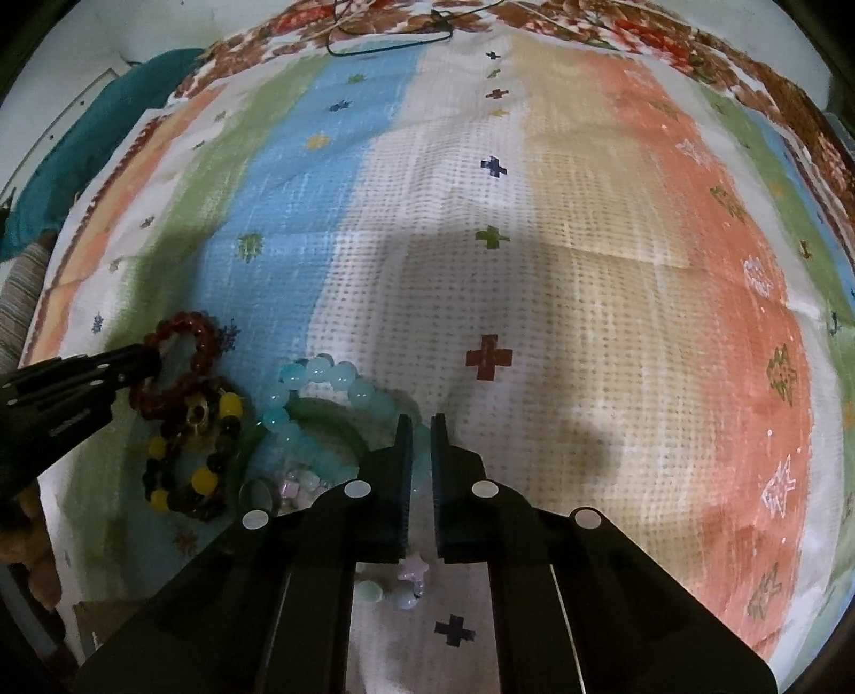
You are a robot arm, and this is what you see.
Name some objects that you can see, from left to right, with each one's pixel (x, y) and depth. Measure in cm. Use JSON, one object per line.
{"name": "black and yellow bracelet", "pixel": [203, 499], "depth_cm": 11.7}
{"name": "green bangle", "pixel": [317, 414], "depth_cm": 13.3}
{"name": "light blue bead bracelet", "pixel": [331, 467], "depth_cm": 12.4}

